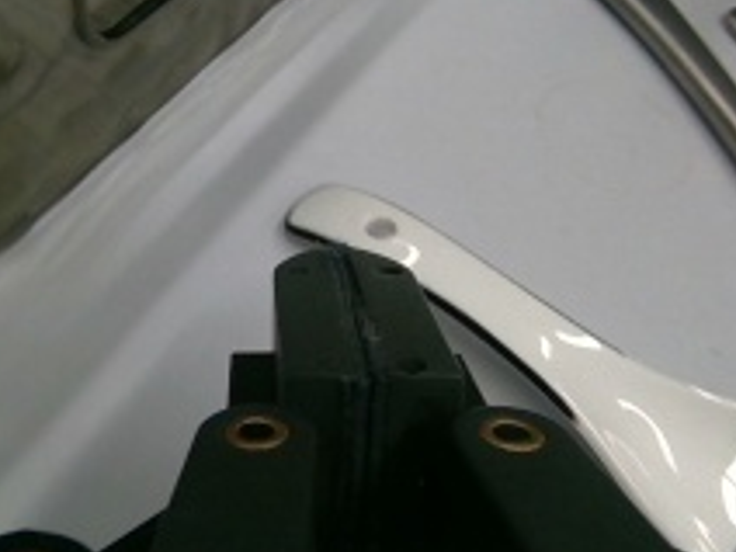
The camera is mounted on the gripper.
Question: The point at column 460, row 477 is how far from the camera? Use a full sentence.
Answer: Relative to the camera, the point at column 460, row 477 sits at a depth of 7.0 cm.

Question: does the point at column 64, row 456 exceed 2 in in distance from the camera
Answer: Yes

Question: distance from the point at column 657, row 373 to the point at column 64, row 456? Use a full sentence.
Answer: The point at column 64, row 456 lies at a distance from the point at column 657, row 373 of about 10.7 cm.

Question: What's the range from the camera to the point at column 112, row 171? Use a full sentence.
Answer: The camera is separated from the point at column 112, row 171 by 15.9 cm.

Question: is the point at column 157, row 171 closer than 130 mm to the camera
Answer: No

